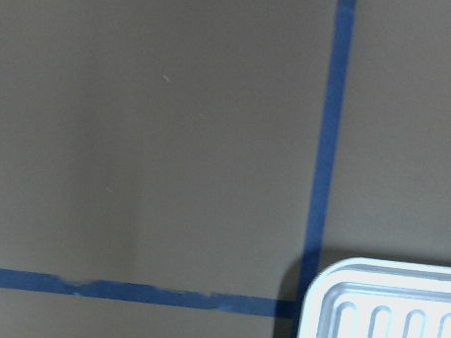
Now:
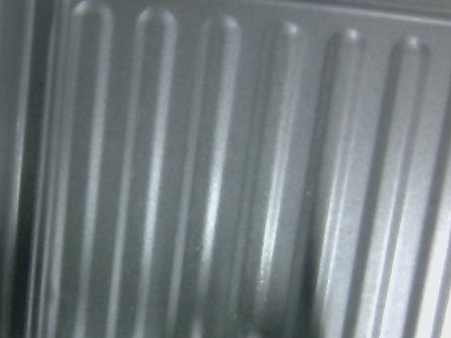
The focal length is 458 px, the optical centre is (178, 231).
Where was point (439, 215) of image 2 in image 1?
out of view
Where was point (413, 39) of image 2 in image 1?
out of view
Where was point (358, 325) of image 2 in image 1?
out of view
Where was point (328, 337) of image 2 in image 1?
out of view
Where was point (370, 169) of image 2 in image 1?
out of view
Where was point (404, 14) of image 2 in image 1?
out of view
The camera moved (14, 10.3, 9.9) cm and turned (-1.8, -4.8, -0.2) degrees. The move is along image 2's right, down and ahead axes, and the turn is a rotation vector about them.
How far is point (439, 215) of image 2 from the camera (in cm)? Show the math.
Match in image 1: out of view, so can't triangulate
Estimated depth ≈ 15.0 cm
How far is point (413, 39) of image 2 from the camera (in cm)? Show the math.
Match in image 1: out of view, so can't triangulate
Estimated depth ≈ 14.3 cm
